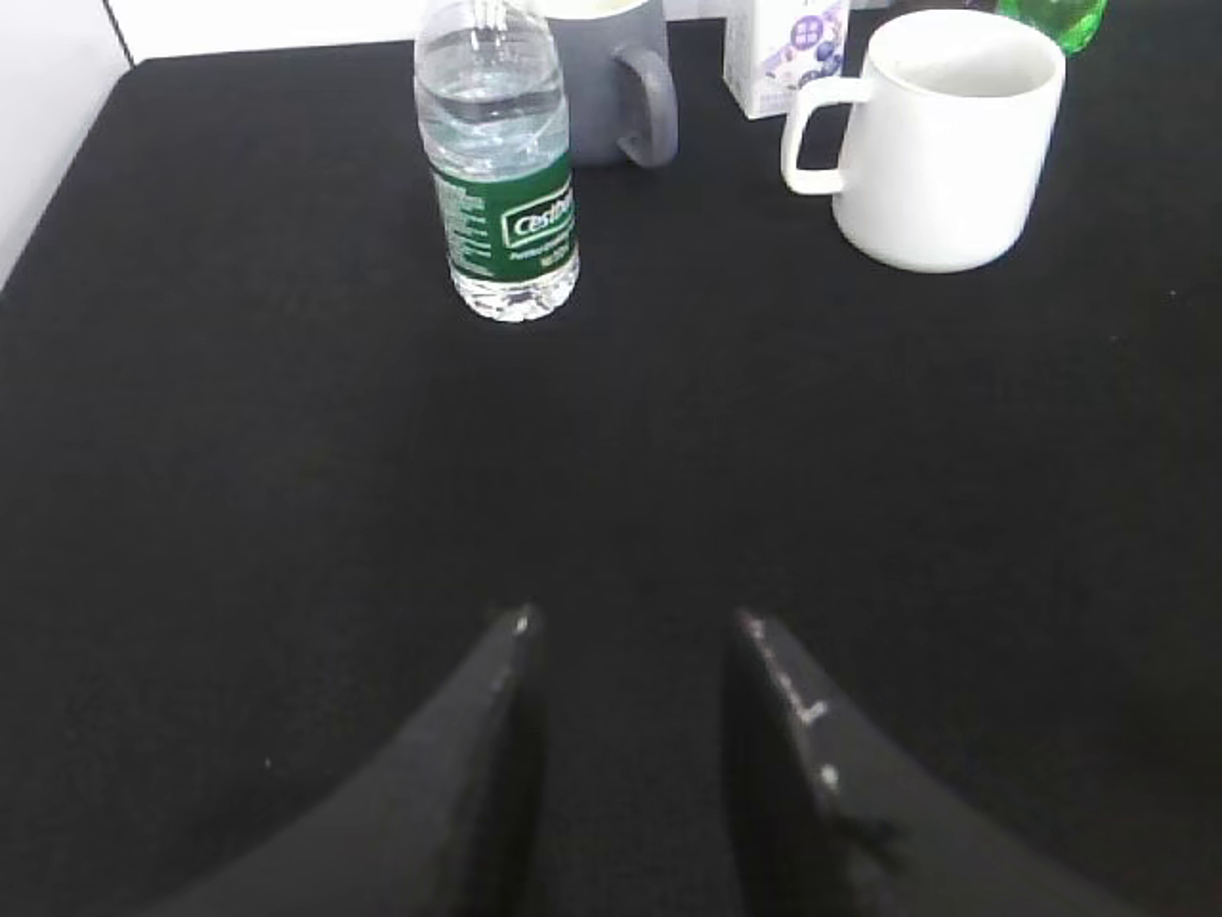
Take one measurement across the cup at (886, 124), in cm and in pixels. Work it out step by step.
Physical size ≈ 11.0 cm
Edge pixels: (794, 99), (1041, 167)
Size in pixels = √((1041 - 794)² + (167 - 99)²) = 256 px
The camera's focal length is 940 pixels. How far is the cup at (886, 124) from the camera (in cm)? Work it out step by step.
Depth = focal length · physical size / size in pixels = 940 · 11.0 / 256 = 40.4 cm
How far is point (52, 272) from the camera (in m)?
0.448
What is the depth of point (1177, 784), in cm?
27.4
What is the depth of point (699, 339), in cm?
40.6
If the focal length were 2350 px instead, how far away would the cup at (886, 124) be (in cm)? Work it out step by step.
Depth = focal length · physical size / size in pixels = 2350 · 11.0 / 256 = 101.0 cm
